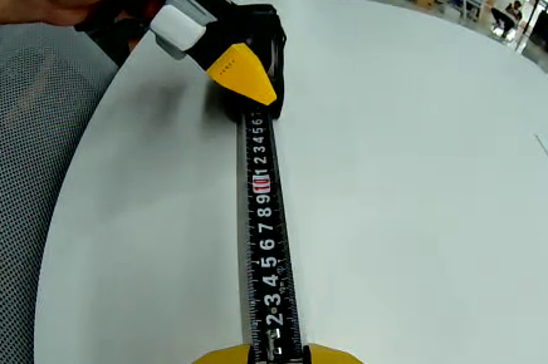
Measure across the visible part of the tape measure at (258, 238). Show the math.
Actual span ≈ 2.3 cm
Opposite edges: (242, 240), (287, 235)
Span in pixels = √((287 - 242)² + (240 - 235)²) = 45 px
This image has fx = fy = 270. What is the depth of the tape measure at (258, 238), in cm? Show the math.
Distance from the camera = focal length · actual span / span in pixels = 270 · 2.3 / 45 = 13.8 cm
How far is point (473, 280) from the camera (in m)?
0.147
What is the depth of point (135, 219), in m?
0.167
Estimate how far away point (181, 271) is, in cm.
15.1
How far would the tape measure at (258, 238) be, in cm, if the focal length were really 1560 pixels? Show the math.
Distance from the camera = focal length · actual span / span in pixels = 1560 · 2.3 / 45 = 79.7 cm
